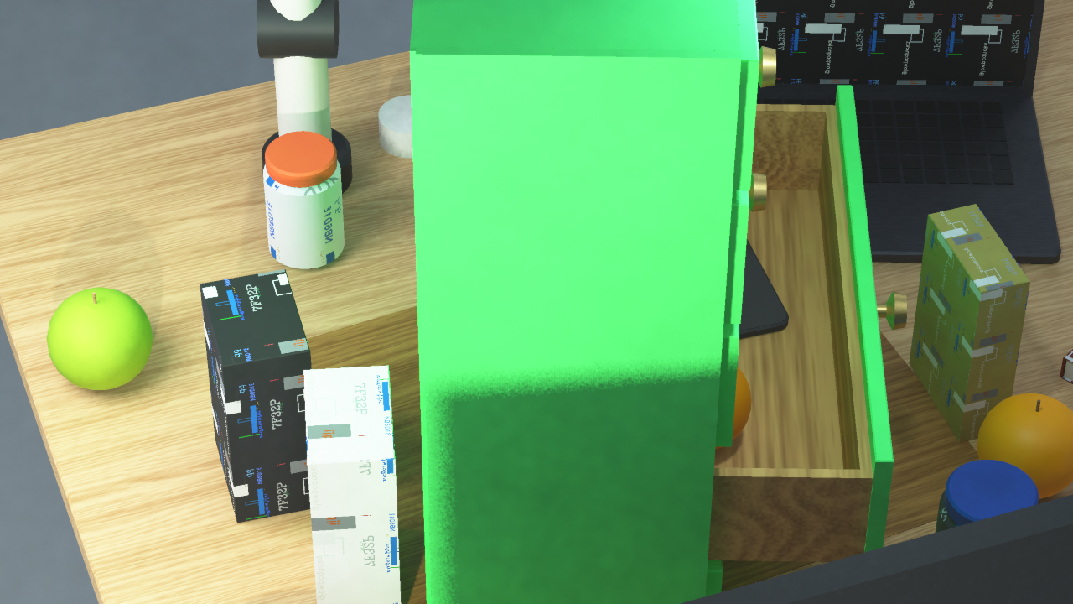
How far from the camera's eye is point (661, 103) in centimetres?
167.7

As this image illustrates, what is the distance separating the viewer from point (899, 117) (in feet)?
8.15

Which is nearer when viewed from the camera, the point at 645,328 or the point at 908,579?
the point at 908,579

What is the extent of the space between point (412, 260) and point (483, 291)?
588 mm

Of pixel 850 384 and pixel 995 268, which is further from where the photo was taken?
pixel 995 268

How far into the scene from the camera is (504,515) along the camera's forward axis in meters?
1.91

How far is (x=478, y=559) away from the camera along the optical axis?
1943 mm

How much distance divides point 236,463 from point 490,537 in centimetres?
25.8

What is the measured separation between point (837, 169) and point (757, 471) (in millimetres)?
323

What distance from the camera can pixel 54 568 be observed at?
337.4 cm

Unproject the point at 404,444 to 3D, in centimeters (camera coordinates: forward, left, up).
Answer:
(220.4, 10.1, -10.9)

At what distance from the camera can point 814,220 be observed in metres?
2.22

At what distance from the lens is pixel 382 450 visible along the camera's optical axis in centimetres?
196.1

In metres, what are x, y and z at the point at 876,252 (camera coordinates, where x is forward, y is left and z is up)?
(2.355, -0.278, 0.040)

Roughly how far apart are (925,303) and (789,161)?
15.2cm

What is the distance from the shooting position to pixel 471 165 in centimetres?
171.1

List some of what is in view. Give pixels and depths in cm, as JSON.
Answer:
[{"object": "jar", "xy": [303, 200], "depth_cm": 229.6}]
